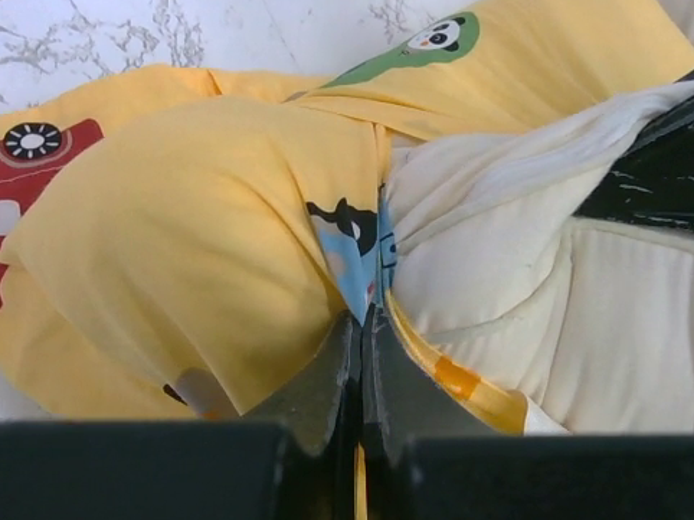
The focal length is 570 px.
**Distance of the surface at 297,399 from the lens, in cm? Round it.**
The camera is 9 cm from the surface at 297,399.

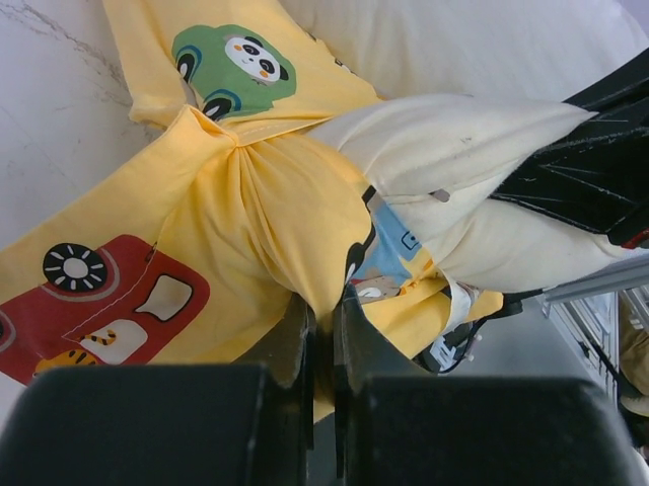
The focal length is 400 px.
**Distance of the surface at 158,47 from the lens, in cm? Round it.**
The camera is 21 cm from the surface at 158,47.

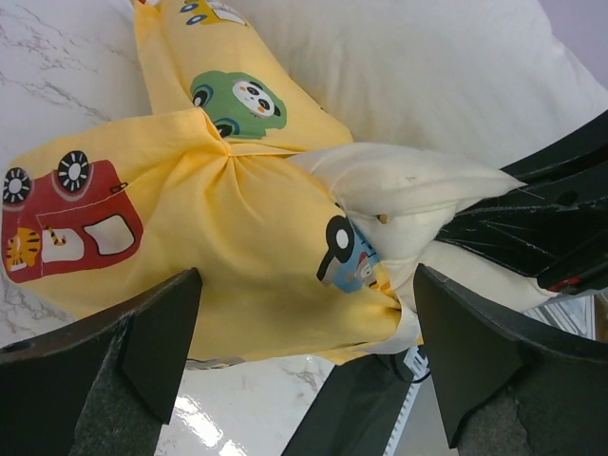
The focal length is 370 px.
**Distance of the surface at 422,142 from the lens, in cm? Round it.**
The camera is 46 cm from the surface at 422,142.

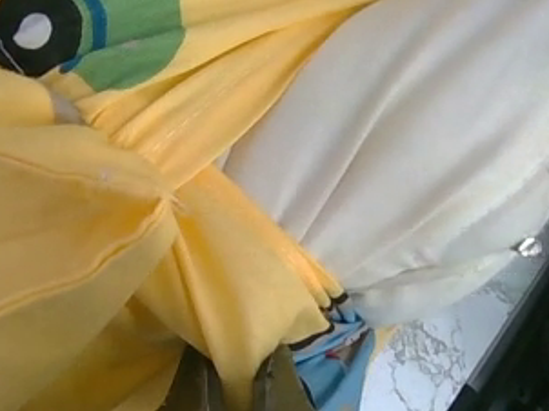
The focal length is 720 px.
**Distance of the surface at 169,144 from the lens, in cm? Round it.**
The camera is 12 cm from the surface at 169,144.

